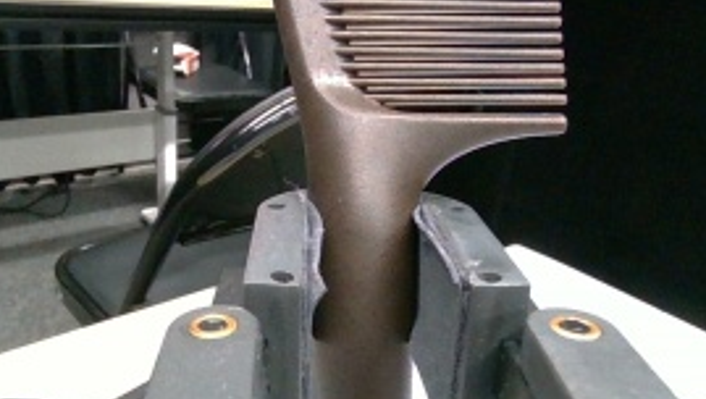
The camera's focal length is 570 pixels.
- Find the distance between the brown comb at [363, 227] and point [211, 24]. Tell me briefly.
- Roughly 1.004 metres in a straight line.
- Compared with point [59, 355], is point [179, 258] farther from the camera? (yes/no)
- Yes.
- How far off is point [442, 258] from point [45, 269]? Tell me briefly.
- About 1.670 metres apart.
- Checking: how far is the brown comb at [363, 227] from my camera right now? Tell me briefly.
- I'd say 0.100 metres.
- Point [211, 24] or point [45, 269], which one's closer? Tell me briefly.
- Point [211, 24] is closer to the camera.
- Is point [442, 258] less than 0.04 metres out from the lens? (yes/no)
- No.
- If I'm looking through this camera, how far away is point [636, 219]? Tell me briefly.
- About 1.066 metres from the camera.
